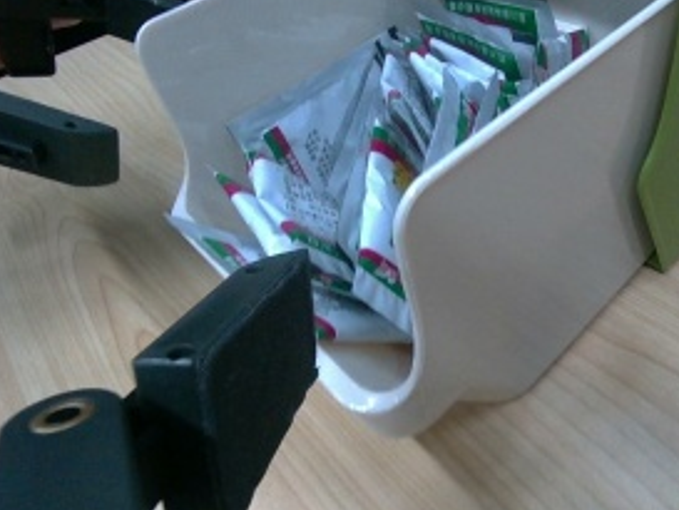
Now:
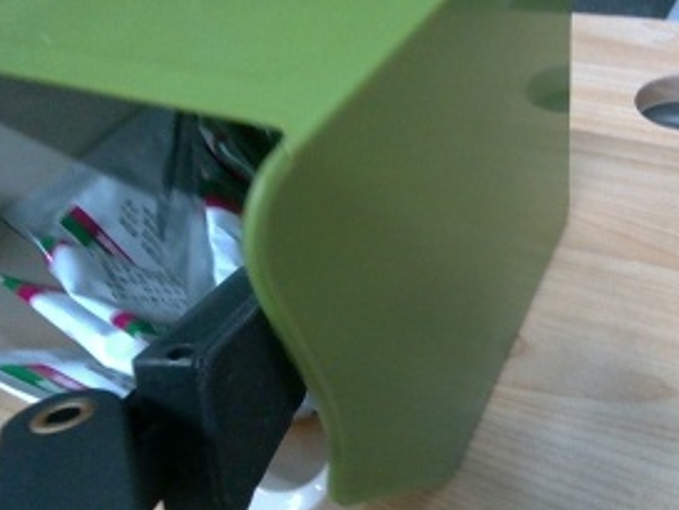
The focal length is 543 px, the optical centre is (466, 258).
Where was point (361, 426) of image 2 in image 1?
[678, 152]
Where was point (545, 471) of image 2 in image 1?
out of view
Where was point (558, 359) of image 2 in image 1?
out of view
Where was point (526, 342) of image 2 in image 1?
out of view
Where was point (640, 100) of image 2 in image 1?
out of view
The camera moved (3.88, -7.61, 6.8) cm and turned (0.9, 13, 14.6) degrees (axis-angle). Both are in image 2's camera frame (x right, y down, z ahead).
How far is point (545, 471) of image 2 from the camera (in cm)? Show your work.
Match in image 1: out of view, so can't triangulate
Depth by eye: about 16.4 cm
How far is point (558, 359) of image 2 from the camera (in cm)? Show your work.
Match in image 1: out of view, so can't triangulate
Depth by eye: about 18.9 cm
